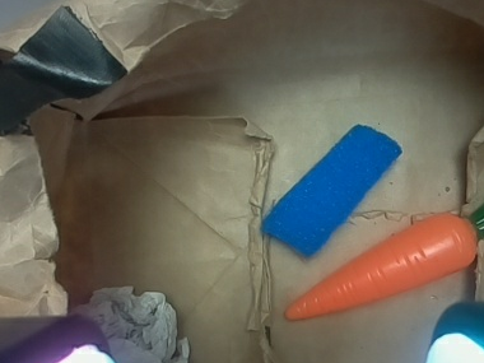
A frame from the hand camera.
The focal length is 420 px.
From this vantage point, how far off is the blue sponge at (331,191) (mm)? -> Close to 193 mm.
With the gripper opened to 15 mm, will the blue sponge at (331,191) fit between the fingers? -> no
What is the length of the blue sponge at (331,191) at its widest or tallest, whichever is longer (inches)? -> Somewhere around 2.8 in.
